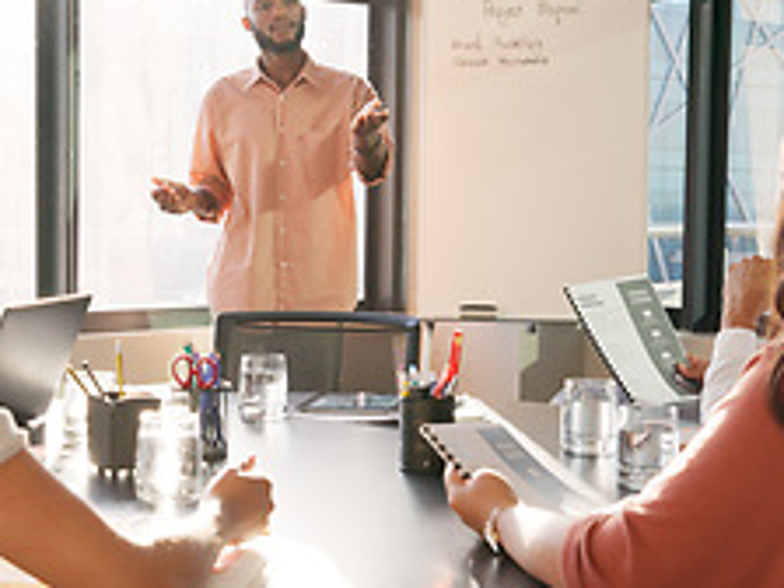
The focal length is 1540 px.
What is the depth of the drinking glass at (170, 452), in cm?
197.9
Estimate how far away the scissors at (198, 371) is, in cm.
237.8
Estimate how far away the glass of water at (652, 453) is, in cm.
207.8
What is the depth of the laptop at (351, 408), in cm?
277.1
